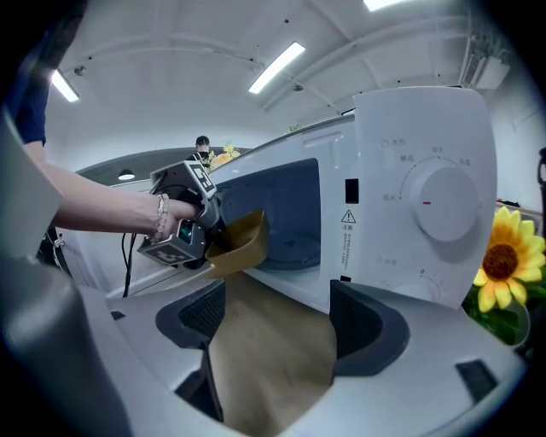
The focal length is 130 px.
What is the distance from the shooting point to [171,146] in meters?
2.02

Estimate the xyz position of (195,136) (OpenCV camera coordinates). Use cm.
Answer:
(-169.1, -174.7, 225.5)

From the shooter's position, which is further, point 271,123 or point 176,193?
point 271,123

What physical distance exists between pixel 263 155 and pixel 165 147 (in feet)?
10.34

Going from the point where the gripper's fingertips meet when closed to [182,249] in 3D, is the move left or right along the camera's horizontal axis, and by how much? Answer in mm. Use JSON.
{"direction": "left", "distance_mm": 101}

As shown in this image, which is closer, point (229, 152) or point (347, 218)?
point (347, 218)

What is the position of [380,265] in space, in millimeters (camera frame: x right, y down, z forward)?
(77, 35, 75)

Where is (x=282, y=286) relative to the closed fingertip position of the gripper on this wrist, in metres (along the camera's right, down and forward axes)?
(0.021, 0.062, 0.096)

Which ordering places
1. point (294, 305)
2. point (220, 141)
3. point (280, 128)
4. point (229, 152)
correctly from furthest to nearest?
point (280, 128) > point (220, 141) > point (229, 152) > point (294, 305)

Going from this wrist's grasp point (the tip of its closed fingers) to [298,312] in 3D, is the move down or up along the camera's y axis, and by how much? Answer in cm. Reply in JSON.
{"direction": "down", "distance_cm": 9.9}

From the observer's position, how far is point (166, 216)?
0.14 m

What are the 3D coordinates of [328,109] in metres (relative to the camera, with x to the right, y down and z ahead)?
(1.598, -3.184, 2.958)

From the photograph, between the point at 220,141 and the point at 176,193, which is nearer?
the point at 176,193

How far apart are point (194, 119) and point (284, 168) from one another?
10.911 feet

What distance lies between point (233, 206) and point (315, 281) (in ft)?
0.95

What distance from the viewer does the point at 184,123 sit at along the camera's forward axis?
2.02 metres

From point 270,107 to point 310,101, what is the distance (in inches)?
43.14

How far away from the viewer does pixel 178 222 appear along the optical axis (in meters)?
0.15

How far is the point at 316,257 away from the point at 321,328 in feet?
0.43

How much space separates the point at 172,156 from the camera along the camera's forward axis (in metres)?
2.25

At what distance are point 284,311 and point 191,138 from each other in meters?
3.27

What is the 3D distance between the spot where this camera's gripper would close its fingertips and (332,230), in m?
0.08

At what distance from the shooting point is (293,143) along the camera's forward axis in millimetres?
131

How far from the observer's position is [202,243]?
17.0 centimetres

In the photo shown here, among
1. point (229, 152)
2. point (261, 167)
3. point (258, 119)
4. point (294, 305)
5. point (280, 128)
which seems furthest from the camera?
point (280, 128)

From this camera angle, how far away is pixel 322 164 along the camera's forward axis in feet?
0.39

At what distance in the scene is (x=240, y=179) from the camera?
0.750 ft
